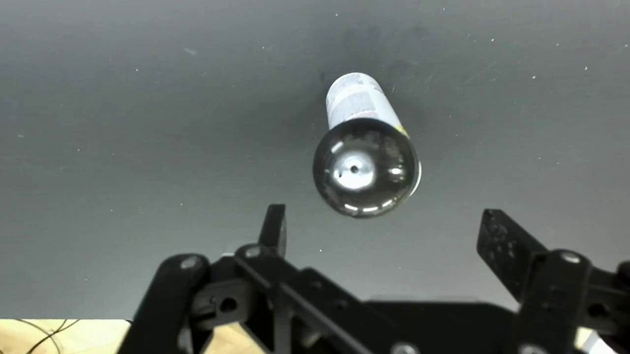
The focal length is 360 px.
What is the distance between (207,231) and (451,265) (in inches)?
11.86

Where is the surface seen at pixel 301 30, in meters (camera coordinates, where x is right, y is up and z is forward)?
(-0.013, 0.127, 0.309)

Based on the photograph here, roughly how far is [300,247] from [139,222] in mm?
188

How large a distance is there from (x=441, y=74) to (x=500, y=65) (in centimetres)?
5.3

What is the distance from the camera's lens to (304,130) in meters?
0.357

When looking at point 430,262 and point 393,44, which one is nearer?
point 393,44

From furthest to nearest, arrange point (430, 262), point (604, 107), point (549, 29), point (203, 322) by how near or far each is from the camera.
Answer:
1. point (430, 262)
2. point (604, 107)
3. point (549, 29)
4. point (203, 322)

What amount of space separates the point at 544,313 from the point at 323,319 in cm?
5.1

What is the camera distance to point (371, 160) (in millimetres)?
174

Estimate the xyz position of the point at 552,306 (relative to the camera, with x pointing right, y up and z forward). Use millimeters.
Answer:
(56, -30, 85)

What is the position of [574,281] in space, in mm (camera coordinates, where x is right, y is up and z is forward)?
(69, -28, 97)

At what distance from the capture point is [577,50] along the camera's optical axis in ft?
1.054

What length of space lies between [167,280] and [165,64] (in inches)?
10.85

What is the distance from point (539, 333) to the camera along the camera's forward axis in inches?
2.92

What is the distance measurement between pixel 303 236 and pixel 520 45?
0.290 metres

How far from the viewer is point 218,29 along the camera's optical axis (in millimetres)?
308

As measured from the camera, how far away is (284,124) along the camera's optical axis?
1.158 feet

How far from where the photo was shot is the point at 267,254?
0.113m

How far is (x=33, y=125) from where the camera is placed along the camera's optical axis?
350mm

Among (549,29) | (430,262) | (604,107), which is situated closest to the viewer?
(549,29)

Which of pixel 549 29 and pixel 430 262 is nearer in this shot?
pixel 549 29

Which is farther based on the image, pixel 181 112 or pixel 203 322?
pixel 181 112

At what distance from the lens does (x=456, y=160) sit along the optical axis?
37.7 cm
